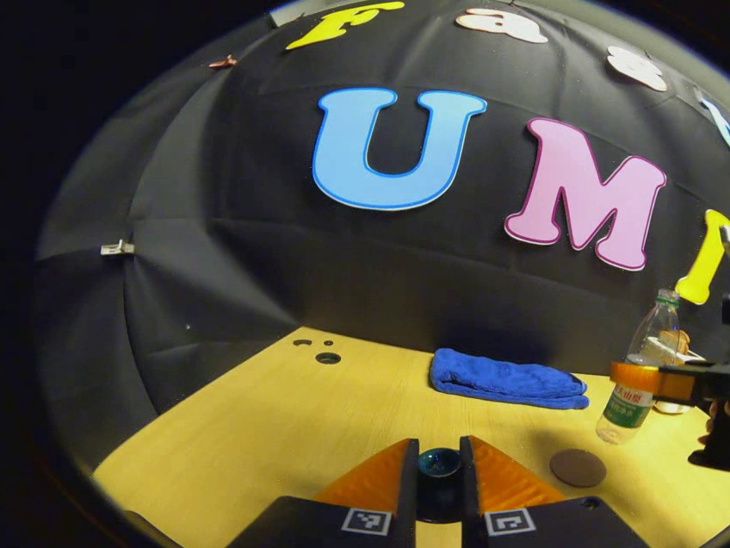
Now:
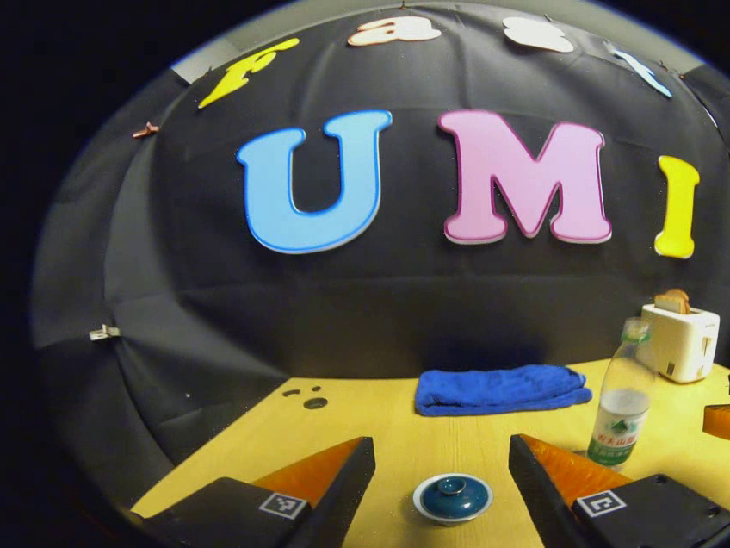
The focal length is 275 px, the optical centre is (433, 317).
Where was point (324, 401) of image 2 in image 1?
[337, 358]
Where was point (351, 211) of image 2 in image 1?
[423, 182]
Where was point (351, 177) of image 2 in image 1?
[432, 150]
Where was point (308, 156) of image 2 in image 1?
[394, 119]
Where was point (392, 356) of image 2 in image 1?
[415, 327]
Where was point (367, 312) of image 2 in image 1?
[405, 280]
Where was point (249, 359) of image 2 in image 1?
[265, 300]
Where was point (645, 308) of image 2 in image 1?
[649, 339]
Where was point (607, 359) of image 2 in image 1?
[606, 376]
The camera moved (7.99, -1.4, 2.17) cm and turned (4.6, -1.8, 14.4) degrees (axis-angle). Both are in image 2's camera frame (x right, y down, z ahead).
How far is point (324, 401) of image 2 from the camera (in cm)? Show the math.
Match in image 1: (337, 358)
Lens distortion: too large to triangulate
Estimated depth ≈ 52.7 cm
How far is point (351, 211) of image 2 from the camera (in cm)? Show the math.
Match in image 1: (423, 182)
Lens distortion: too large to triangulate
Estimated depth ≈ 45.4 cm
